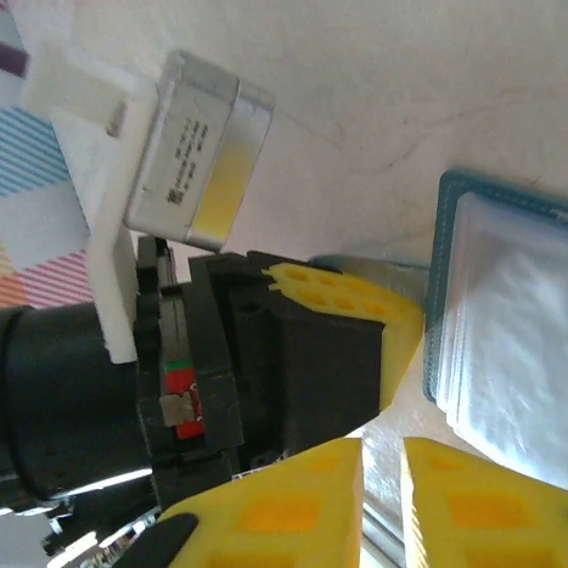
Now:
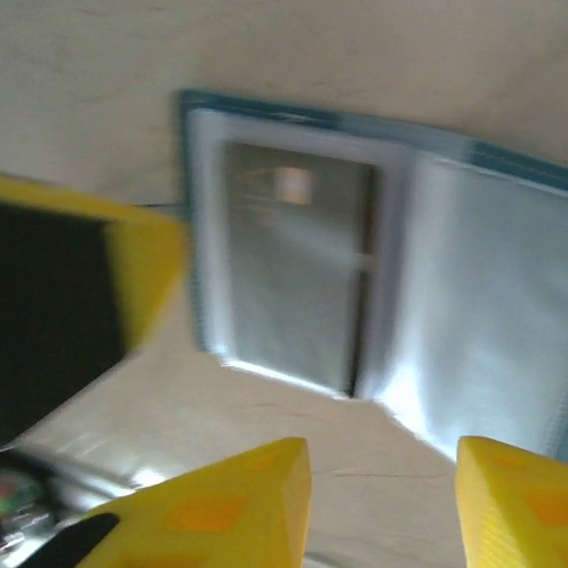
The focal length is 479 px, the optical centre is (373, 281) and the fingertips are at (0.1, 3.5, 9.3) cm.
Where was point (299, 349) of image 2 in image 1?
[525, 437]
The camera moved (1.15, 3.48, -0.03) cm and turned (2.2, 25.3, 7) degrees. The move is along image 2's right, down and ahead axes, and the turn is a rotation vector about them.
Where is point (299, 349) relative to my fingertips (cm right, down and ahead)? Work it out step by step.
In image 1: (525, 437)
Lens distortion: small
Without the rotation = (525, 437) rotated by (-2.2, -25.3, -7) degrees = (328, 444)
Shift in y = 444 - 349 = 95 px
Pixels from centre = 444 - 281 = 163 px
Depth = (focal length × move down - pixels from centre × move ahead) / shift = (479 × 3.48 - 163 × (-0.03)) / 95 = (1666.92 - (-4.89)) / 95 = 1671.81 / 95 = 17.6 cm
Right of the camera = (x - centre x) × depth / focal length = (299 - 373) × 17.6 / 479 = -2.7 cm
Down from the camera = (y - centre y) × depth / focal length = (349 - 281) × 17.6 / 479 = 2.5 cm
From the fingertips = (right, down, depth) - fingertips = (-2.7, 2.5, 17.6) - (0.1, 3.5, 9.3) = (-2.8, -1.0, 8.3) cm
Is that point where the fingertips would close? no
